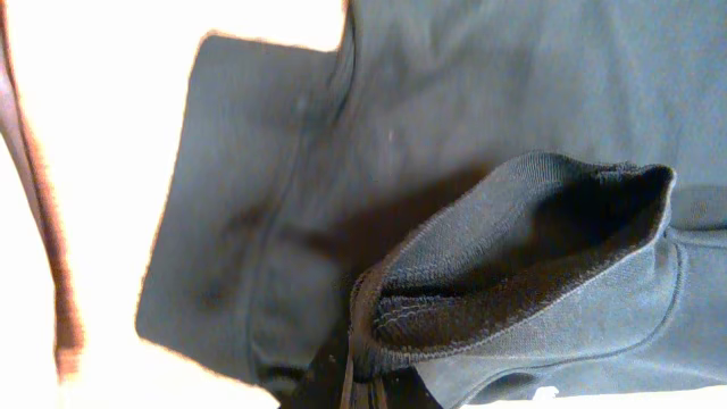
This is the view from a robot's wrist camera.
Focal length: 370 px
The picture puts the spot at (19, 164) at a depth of 182 mm.
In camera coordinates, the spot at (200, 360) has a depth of 199 mm.
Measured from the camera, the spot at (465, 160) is 197 mm away.
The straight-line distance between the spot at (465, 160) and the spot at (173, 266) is 168 mm.
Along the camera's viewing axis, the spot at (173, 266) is 200 mm out.
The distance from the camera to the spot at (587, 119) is 199 mm.
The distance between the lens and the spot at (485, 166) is 198 mm.
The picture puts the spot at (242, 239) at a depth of 199 mm.
